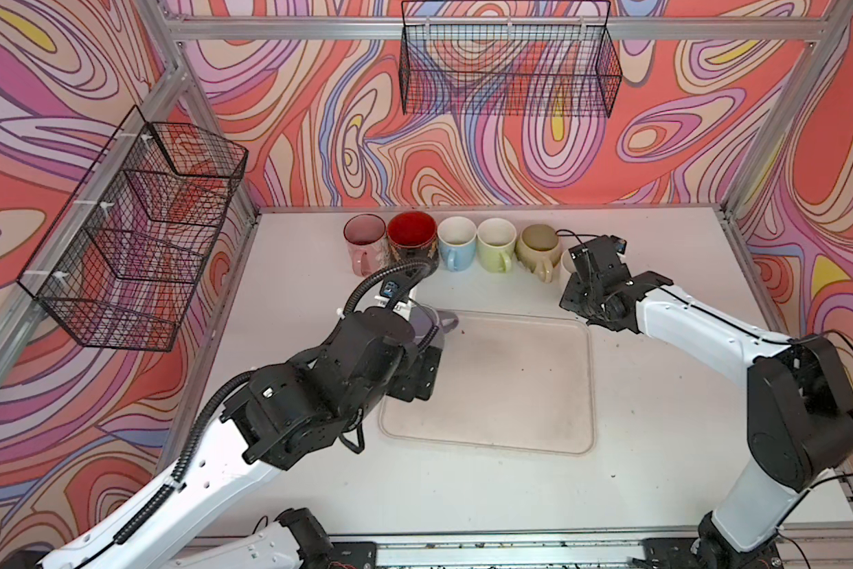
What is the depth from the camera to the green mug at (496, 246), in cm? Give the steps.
Real size ≈ 11.9 cm
Opposite edges: (496, 218), (496, 275)
Size in the image = 275 - 218 = 57 px
Focal length ≈ 500 px
Depth = focal length · real size / size in the image = 500 · 11.9 / 57 = 104.4 cm
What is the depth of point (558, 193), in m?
1.249
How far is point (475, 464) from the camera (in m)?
0.857
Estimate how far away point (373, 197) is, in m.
1.241
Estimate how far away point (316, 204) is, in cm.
125.9
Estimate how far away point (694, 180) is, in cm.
121.9
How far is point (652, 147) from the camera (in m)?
1.154
